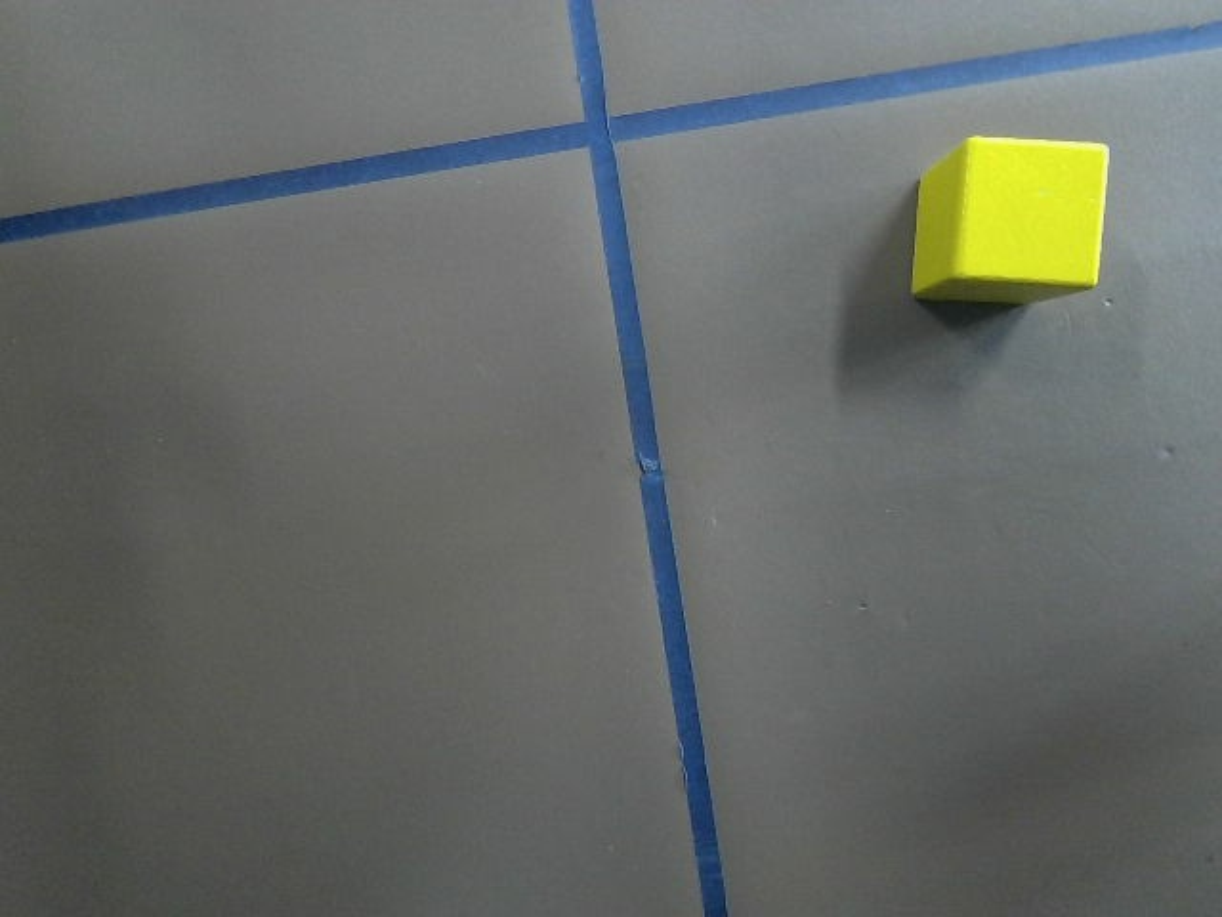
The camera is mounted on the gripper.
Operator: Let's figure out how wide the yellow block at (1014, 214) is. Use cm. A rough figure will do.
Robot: 6 cm
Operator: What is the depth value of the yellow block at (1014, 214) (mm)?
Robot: 298 mm
